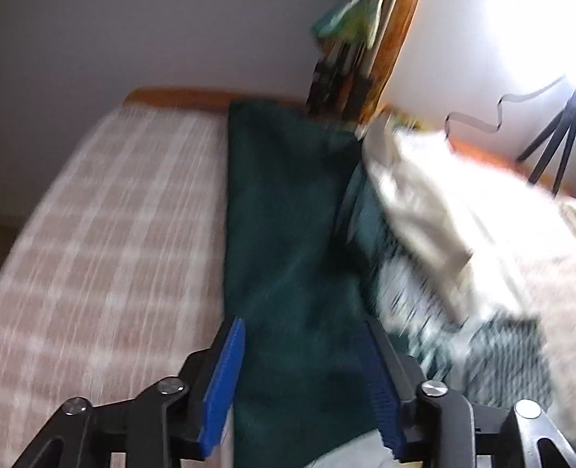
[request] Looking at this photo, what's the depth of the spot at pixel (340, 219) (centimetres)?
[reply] 27.1 cm
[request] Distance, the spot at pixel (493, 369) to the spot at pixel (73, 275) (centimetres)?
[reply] 31.6 cm
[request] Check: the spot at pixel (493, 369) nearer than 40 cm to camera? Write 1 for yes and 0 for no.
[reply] 1
